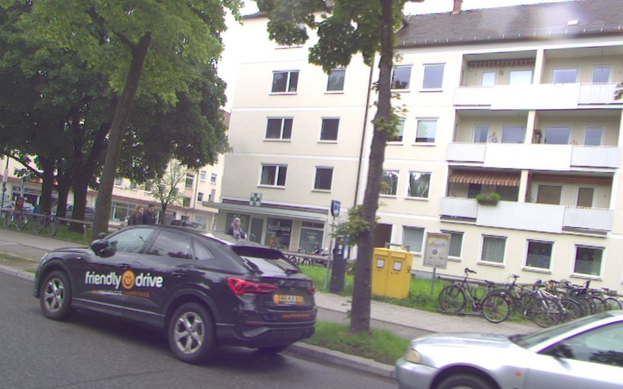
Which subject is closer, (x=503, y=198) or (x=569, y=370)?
(x=569, y=370)

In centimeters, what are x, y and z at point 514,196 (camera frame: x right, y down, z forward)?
(1087, 11, 2904)

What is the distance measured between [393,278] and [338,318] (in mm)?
3840

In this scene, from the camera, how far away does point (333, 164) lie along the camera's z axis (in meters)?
33.1

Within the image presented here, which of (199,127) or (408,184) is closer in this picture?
(199,127)

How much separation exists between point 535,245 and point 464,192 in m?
5.59

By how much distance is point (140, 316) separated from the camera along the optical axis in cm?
666

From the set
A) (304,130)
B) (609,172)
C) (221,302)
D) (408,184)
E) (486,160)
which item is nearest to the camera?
(221,302)

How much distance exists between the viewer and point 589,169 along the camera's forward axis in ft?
84.7

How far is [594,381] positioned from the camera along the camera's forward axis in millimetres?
4268

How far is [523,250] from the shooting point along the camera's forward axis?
26917 millimetres

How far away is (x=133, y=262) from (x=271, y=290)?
1.97m

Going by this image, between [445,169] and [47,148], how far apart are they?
63.4 feet

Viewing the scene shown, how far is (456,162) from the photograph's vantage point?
95.9 ft

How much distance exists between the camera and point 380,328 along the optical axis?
1012 cm

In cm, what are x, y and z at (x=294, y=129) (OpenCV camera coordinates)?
(-108, -392, 3487)

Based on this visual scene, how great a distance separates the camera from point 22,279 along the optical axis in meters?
11.6

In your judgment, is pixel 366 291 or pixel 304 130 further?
pixel 304 130

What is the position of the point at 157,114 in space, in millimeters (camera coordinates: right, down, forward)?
(-6359, -3157, 23002)

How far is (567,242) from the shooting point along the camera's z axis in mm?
25945

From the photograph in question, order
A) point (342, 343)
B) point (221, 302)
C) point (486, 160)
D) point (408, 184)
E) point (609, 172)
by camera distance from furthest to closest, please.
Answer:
1. point (408, 184)
2. point (486, 160)
3. point (609, 172)
4. point (342, 343)
5. point (221, 302)

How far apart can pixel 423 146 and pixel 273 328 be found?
25372 millimetres

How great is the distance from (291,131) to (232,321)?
34191mm
